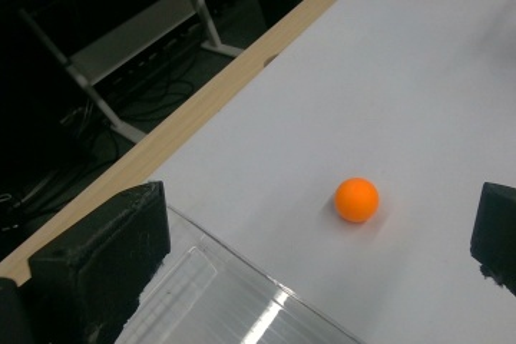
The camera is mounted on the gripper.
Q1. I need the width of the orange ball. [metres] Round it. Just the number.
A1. 0.04

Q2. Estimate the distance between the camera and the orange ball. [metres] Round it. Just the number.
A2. 0.28

